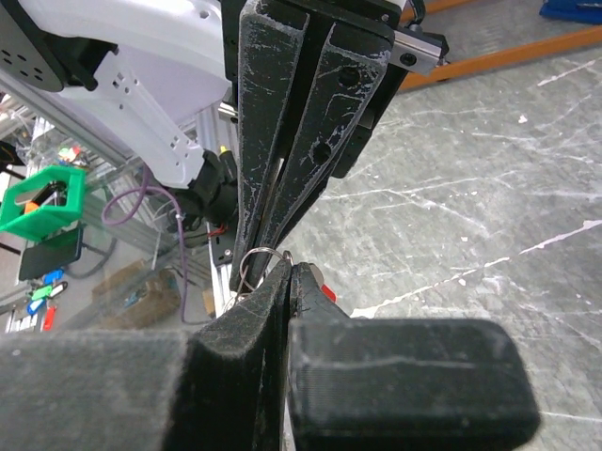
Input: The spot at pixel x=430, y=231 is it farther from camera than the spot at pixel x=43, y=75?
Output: Yes
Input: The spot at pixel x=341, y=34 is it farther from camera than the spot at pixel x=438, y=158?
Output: No
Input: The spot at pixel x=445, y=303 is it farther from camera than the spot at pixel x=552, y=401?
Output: Yes
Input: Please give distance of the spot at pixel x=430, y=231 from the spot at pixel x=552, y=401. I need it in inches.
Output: approx 9.1 inches
